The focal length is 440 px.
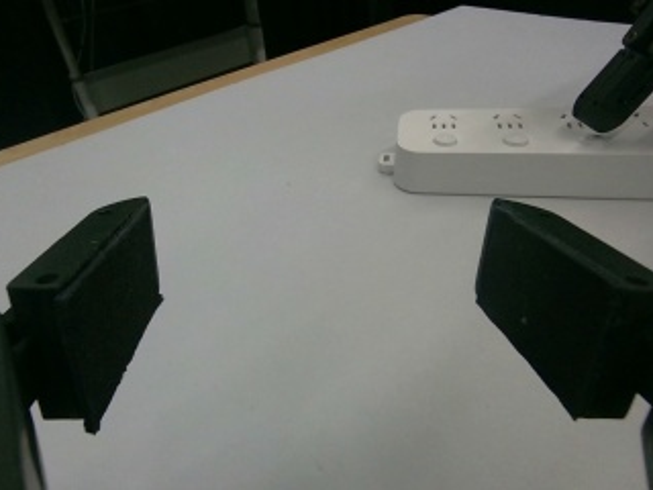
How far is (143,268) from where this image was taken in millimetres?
96

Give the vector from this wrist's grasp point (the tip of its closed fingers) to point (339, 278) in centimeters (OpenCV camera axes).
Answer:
(1.2, 2.4, 14.5)

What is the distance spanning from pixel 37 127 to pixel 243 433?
1.833 metres

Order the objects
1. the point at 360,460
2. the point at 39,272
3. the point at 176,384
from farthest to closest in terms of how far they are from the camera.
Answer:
the point at 176,384 > the point at 360,460 > the point at 39,272

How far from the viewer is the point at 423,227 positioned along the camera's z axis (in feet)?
0.933

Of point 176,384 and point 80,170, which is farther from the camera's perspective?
point 80,170

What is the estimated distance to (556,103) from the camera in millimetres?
413

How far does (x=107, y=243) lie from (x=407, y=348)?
16.1 centimetres

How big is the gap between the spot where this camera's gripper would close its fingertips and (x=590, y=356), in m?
0.062

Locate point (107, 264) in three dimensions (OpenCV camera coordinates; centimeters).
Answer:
(-4.1, 0.4, 7.9)

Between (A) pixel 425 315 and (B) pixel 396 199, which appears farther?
(B) pixel 396 199

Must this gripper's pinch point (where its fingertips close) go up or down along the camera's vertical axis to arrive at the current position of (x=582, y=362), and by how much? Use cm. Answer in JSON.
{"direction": "down", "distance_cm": 2.5}

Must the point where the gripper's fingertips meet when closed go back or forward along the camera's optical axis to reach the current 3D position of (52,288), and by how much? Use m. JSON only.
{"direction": "back", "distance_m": 0.043}

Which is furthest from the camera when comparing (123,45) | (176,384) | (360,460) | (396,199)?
(123,45)

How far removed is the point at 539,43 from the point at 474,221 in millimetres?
380

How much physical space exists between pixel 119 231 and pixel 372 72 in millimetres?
491

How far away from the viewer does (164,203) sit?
0.332 m

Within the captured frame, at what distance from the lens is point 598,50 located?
1.670 ft

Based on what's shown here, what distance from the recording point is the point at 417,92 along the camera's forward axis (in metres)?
0.460

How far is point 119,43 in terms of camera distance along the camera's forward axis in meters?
1.534

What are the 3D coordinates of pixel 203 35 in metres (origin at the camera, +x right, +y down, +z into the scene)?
(-0.462, -0.781, 1.613)

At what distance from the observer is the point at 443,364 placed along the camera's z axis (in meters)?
0.205

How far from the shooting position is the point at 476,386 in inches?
7.67

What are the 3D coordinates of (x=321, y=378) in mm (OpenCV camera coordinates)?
(-3, 61, 202)

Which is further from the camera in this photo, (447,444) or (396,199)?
(396,199)

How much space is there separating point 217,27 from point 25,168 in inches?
56.13

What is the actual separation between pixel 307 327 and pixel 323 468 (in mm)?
72
